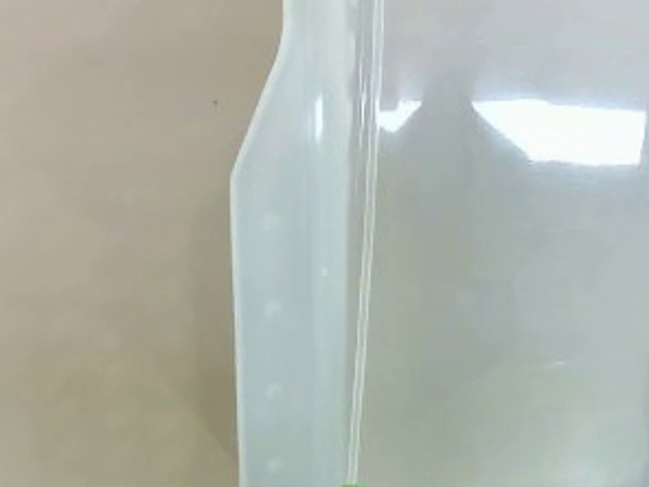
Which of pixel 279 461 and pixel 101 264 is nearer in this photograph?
pixel 279 461

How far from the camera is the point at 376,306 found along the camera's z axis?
184 mm

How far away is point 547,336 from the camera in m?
0.185

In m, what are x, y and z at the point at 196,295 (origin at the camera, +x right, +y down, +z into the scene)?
(-0.031, 0.012, 0.189)

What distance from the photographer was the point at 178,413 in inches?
7.81

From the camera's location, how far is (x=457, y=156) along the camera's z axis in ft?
0.572

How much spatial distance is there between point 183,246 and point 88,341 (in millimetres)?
37

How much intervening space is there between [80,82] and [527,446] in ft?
0.461

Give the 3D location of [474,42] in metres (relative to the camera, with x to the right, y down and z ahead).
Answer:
(0.033, -0.044, 0.167)

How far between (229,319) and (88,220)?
0.137 feet

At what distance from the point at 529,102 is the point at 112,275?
106 mm

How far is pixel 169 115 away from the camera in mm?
176

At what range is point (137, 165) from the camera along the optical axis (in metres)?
0.181

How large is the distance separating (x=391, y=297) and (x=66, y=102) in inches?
3.48

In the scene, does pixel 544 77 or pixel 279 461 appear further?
pixel 544 77

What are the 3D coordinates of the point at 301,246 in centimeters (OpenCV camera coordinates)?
(-0.3, 0.0, 9.1)

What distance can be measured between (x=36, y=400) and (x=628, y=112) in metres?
0.166

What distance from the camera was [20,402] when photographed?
7.93 inches

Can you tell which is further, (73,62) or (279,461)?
(73,62)

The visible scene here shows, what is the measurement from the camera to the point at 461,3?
16.5cm

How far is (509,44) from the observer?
16.8 cm
